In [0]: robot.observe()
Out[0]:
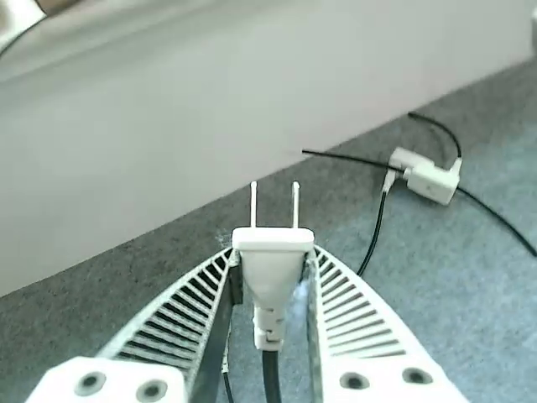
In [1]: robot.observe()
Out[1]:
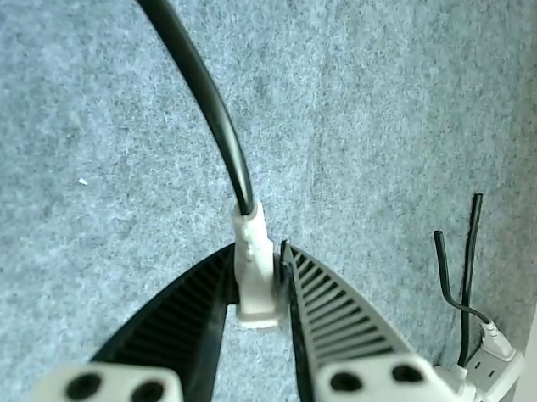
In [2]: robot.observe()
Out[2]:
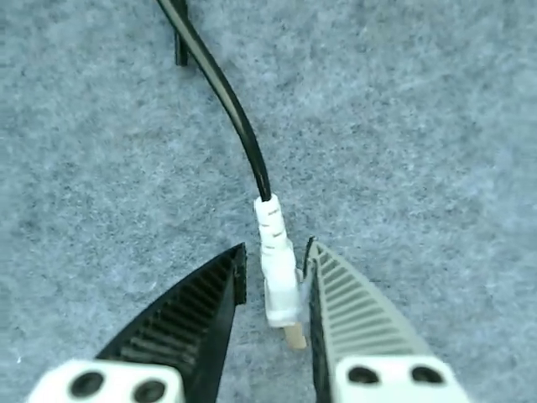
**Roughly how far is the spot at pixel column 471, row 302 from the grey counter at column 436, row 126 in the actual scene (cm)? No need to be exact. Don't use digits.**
six centimetres

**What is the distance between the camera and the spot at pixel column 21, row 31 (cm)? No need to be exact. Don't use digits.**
twelve centimetres

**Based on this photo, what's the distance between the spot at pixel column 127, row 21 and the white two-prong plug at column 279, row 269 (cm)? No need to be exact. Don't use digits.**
nine centimetres

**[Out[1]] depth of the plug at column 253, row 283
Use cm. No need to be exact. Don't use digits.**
twelve centimetres

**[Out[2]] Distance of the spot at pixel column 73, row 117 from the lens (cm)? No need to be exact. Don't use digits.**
thirteen centimetres

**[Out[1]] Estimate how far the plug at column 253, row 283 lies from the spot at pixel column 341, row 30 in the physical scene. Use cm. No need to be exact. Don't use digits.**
thirteen centimetres

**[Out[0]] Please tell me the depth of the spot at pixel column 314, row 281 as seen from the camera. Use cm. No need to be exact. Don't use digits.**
eleven centimetres

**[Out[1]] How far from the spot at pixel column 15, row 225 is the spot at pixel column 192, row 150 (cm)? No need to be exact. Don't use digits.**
seven centimetres

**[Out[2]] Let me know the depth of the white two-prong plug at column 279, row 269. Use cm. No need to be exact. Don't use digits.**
eleven centimetres

